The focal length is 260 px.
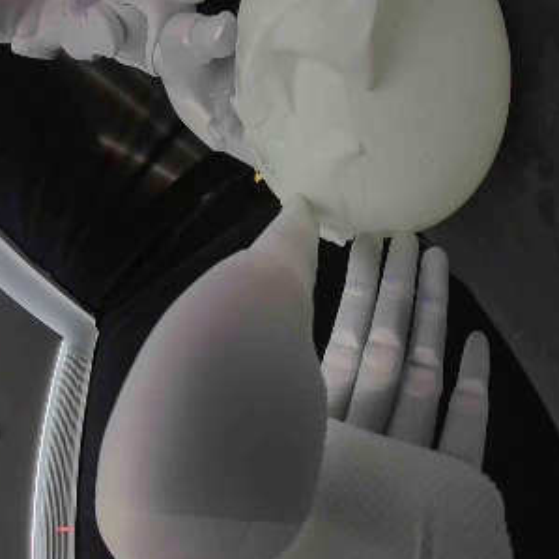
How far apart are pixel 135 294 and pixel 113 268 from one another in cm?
16.3

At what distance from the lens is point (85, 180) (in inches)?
33.01

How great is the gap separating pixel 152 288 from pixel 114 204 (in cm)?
33.4

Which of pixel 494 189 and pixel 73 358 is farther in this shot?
pixel 73 358

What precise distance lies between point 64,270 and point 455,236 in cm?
144.6

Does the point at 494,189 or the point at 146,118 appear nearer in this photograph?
the point at 494,189

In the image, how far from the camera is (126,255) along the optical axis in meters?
1.057

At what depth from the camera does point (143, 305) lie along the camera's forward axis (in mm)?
1006

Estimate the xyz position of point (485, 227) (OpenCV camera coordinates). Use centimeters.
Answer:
(16.5, -3.6, 16.2)

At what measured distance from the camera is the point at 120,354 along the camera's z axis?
970 millimetres

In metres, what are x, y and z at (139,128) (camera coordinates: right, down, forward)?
(-0.535, -0.467, 0.826)

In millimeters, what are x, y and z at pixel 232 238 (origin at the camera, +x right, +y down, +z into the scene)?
(-165, -116, 880)

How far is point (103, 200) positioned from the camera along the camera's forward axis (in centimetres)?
90.6

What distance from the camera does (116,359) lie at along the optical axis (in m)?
0.972

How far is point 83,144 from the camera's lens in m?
0.772

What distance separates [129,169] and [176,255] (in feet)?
1.133

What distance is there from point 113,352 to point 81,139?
0.745m

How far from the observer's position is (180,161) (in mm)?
933

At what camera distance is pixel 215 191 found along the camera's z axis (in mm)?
1012

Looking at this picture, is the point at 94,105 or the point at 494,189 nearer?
the point at 494,189

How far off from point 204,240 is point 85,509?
1.079m
